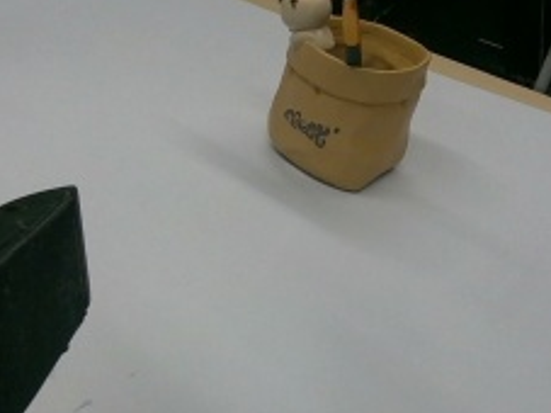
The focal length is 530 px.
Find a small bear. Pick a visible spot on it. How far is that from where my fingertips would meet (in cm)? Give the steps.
Where the fingertips would meet: at (336, 202), depth ≈ 11.2 cm
Small bear: at (304, 1), depth ≈ 27.2 cm
Ahead = object depth - fingertip depth = 27.2 - 11.2 = 16.0 cm
Right of the fingertips ≈ -0.4 cm
Down from the fingertips ≈ -9.4 cm
Distance = sqrt(ahead^2 + right^2 + down^2) = sqrt(16.0^2 + (-0.4)^2 + (-9.4)^2) = 18.6 cm
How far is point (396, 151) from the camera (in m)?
0.306
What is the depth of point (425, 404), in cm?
20.0
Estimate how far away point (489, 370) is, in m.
0.216
